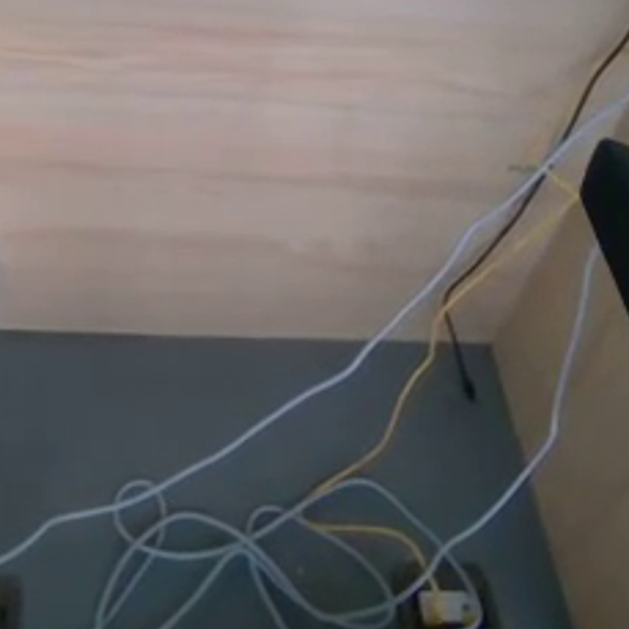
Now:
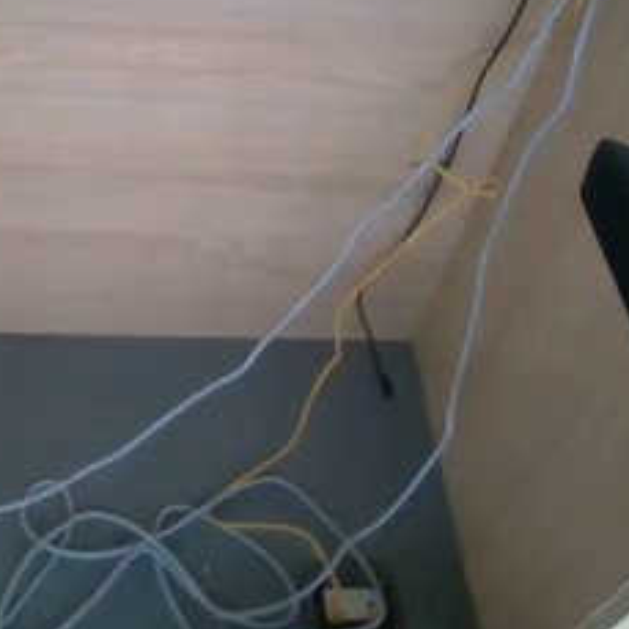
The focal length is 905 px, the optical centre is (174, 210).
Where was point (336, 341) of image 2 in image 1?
[430, 344]
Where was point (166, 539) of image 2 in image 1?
[259, 540]
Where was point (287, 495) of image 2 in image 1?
[377, 498]
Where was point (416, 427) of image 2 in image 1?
[502, 430]
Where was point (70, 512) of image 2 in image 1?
[162, 512]
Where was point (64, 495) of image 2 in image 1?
[158, 496]
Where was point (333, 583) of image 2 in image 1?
[432, 586]
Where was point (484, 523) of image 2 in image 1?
[580, 526]
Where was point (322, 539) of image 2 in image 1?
[419, 542]
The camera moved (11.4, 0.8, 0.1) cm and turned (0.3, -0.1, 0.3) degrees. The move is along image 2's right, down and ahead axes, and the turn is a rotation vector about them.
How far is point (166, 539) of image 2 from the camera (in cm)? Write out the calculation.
In image 1: (259, 540)
Lens distortion: small
Without the rotation = (259, 540) rotated by (-0.3, 0.1, -0.3) degrees = (263, 545)
Shift in x = 263 − 166 = 97 px
Pixels from centre = 263 − 174 = 89 px
Depth = (focal length × move right − pixels from centre × move ahead) / shift = (905 × 11.4 − 89 × 0.1) / 97 = (10317 − 8.9) / 97 = 10308.1 / 97 = 106.3 cm
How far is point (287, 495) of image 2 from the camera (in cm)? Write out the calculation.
In image 1: (377, 498)
Lens distortion: small
Without the rotation = (377, 498) rotated by (-0.3, 0.1, -0.3) degrees = (381, 502)
Shift in x = 381 − 287 = 94 px
Pixels from centre = 381 − 174 = 207 px
Depth = (focal length × move right − pixels from centre × move ahead) / shift = (905 × 11.4 − 207 × 0.1) / 94 = (10317 − 20.7) / 94 = 10296.3 / 94 = 109.5 cm
